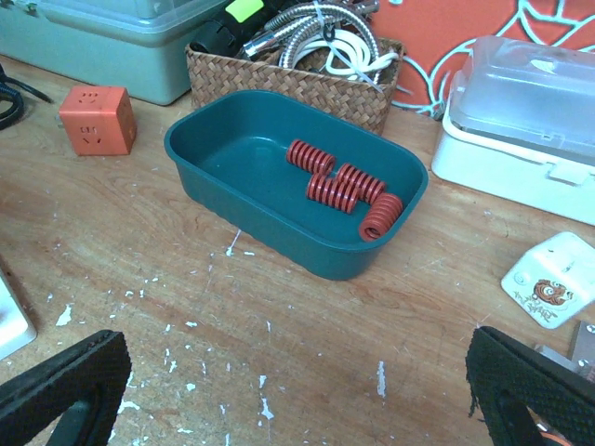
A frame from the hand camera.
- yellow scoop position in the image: No yellow scoop in this image.
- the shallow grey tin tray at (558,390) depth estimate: Not in the image.
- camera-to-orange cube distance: 385 mm.
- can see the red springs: Yes.
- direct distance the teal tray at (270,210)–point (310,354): 119 mm.
